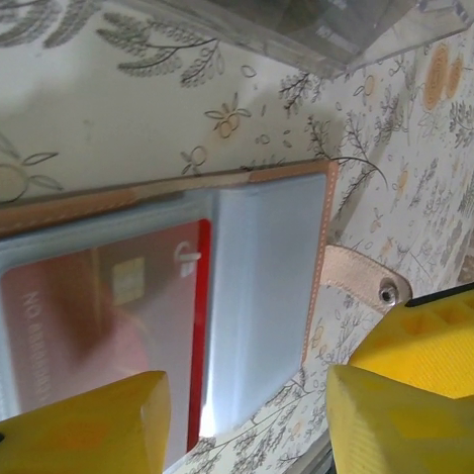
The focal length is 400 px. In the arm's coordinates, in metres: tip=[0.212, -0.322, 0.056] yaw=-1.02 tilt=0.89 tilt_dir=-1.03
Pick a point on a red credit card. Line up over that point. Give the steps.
Red credit card: at (107, 323)
Going straight down, the gripper lands at: (167, 338)
Offset right in the picture ≈ -0.017 m
Offset up in the picture ≈ 0.015 m
Picture right, in the arm's axes = (cos(yaw), sin(yaw)) = (cos(-1.02), sin(-1.02)) = (0.523, -0.852)
Picture up, in the arm's axes = (-sin(yaw), cos(yaw)) = (0.852, 0.523)
Move = offset right × picture right + offset up × picture up = -0.017 × (0.523, -0.852) + 0.015 × (0.852, 0.523) = (0.004, 0.022) m
Goal = tip + move = (0.212, -0.322) + (0.004, 0.022) = (0.216, -0.300) m
Distance to move = √(0.004² + 0.022²) = 0.022 m
Lined up before the move (within 0.02 m)? 0.022 ≥ 0.02, so no
